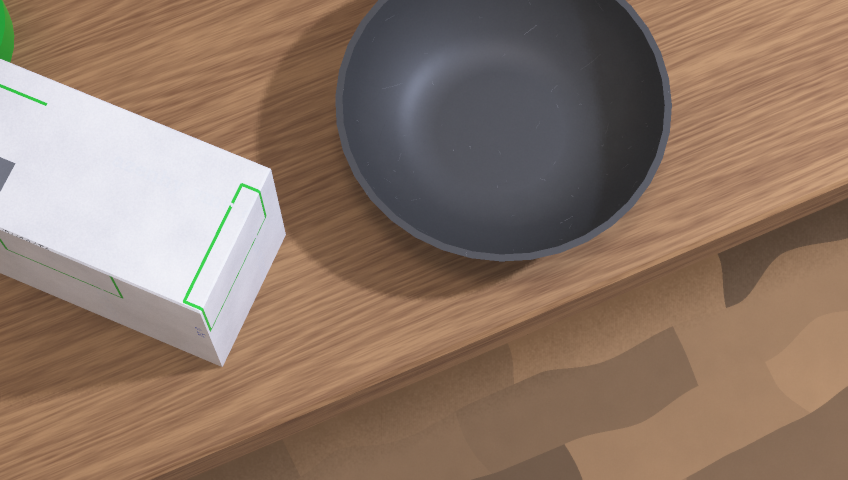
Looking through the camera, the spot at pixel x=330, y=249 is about 31.4 inches away.
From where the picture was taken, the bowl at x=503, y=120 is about 32.0 inches away.
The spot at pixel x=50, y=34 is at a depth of 32.7 inches.
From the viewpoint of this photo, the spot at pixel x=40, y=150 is 28.5 inches away.
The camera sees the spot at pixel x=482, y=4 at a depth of 32.1 inches.
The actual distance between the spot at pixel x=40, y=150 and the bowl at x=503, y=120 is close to 8.0 inches.
